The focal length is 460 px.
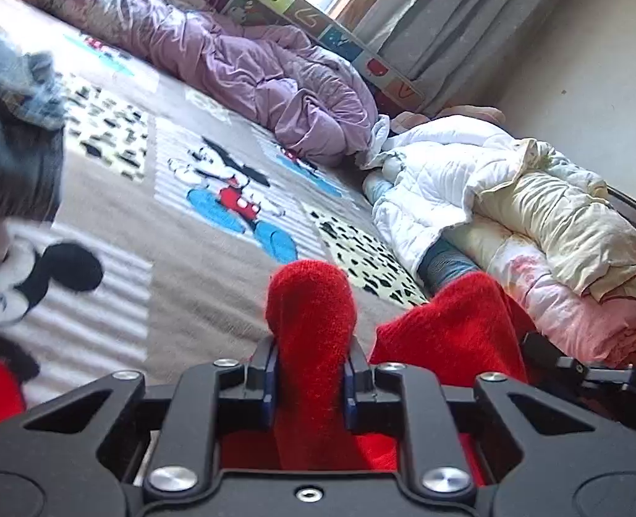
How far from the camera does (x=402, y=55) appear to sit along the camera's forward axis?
5.384 ft

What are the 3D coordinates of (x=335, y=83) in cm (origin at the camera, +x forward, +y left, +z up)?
(138.0, -5.8, 55.0)

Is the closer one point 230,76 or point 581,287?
point 581,287

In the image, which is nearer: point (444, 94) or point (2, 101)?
point (2, 101)

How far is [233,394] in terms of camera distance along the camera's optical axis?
98 mm

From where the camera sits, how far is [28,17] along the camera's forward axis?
2.457 ft

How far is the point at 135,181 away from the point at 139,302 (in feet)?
0.74

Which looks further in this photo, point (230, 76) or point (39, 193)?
point (230, 76)

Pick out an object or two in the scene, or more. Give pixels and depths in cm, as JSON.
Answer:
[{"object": "purple quilt", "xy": [209, 38], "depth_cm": 115.6}, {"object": "red fuzzy garment", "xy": [308, 310], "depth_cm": 13.0}, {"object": "Mickey Mouse bedspread", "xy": [197, 186], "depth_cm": 64.3}]

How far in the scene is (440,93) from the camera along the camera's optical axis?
1.75 meters

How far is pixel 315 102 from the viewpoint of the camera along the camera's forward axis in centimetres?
131.0

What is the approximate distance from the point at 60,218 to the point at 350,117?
3.656 feet

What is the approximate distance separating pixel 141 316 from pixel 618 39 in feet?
6.42

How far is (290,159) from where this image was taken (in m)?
1.16

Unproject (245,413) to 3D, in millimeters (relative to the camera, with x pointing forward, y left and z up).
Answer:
(98, 16, -35)

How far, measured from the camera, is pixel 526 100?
1723 mm

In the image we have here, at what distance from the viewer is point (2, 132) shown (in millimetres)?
224

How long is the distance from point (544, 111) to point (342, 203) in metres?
1.10
